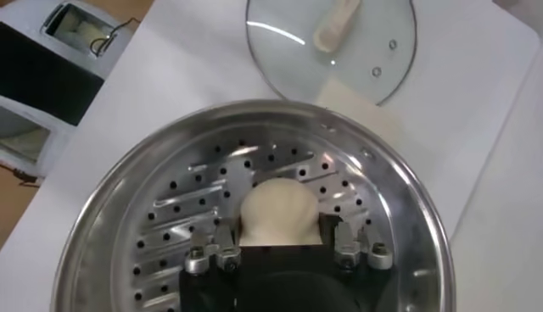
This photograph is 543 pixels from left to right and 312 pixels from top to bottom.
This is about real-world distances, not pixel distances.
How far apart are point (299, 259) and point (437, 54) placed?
1.546ft

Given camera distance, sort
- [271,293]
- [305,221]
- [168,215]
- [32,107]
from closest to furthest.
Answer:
[271,293] → [305,221] → [168,215] → [32,107]

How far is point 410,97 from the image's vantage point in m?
0.458

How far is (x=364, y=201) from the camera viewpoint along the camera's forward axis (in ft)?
0.888

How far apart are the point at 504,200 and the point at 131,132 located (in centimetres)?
60.9

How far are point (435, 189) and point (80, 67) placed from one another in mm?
978

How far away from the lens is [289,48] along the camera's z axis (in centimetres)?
42.9

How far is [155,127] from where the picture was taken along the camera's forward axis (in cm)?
41.1

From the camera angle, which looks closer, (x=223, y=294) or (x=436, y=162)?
(x=223, y=294)

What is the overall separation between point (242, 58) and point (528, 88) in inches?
19.53

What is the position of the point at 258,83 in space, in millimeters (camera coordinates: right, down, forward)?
(-23, -118, 427)

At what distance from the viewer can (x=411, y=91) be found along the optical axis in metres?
0.459

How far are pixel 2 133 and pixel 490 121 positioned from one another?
1300mm

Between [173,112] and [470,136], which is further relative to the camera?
[470,136]

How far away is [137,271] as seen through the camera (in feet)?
0.858

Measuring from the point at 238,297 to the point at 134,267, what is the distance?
0.175 meters

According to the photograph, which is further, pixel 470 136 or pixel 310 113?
pixel 470 136

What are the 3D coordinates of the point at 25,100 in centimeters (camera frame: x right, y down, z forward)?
(-67.4, -16.4, 75.0)

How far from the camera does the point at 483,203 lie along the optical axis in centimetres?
46.2

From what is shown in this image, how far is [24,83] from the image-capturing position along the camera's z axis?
0.720m

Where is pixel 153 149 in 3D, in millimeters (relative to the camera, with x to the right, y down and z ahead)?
(-99, -9, 230)

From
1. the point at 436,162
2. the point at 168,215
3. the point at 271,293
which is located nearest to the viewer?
the point at 271,293

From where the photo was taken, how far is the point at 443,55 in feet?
1.538
